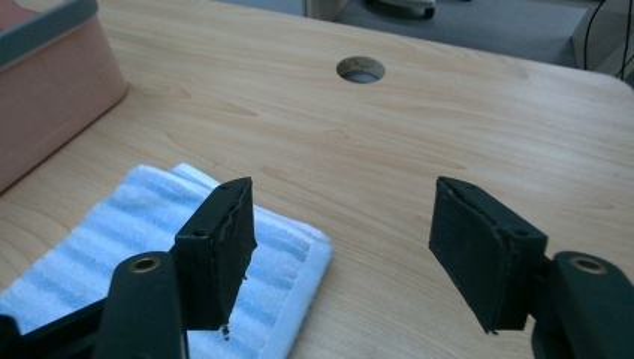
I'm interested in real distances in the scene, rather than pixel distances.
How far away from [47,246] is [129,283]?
0.650 ft

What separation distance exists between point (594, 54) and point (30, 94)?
1646mm

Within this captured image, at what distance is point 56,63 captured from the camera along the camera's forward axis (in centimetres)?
23.0

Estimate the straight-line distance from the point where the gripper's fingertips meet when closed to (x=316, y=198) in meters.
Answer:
0.114

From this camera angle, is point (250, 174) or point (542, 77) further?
point (542, 77)

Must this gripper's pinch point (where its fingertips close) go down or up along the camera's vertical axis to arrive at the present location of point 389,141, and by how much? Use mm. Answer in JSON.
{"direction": "up", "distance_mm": 37}

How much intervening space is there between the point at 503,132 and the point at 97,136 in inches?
13.19

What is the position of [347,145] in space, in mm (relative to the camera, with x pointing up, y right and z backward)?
(26, 25, -258)

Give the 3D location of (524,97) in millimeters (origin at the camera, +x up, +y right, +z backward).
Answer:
(75, 191, -296)

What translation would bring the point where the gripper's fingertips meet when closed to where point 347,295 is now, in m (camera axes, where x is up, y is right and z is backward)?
(-0.059, 0.009, -0.070)

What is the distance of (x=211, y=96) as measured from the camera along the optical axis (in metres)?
0.300

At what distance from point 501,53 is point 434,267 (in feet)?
5.060

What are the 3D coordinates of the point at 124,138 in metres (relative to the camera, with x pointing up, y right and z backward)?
(0.033, -0.157, -0.266)

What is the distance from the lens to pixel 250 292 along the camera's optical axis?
0.171 metres

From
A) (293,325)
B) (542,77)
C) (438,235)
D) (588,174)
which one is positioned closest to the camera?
(438,235)

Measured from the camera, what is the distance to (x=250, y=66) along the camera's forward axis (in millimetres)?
332

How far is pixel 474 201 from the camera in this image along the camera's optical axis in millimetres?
83

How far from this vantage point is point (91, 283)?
16.9cm

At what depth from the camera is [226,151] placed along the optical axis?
25.4cm

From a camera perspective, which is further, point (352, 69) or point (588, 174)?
point (352, 69)

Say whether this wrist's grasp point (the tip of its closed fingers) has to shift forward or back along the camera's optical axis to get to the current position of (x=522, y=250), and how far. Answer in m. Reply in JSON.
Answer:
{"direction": "back", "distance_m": 0.045}

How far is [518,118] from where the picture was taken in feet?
0.913

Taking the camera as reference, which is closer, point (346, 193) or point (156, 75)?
point (346, 193)

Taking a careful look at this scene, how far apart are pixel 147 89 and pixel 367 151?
8.58 inches

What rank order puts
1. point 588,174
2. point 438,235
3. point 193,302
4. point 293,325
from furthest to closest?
point 588,174 > point 293,325 > point 438,235 > point 193,302

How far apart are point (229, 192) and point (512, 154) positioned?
239 mm

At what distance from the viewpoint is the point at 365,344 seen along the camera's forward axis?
166mm
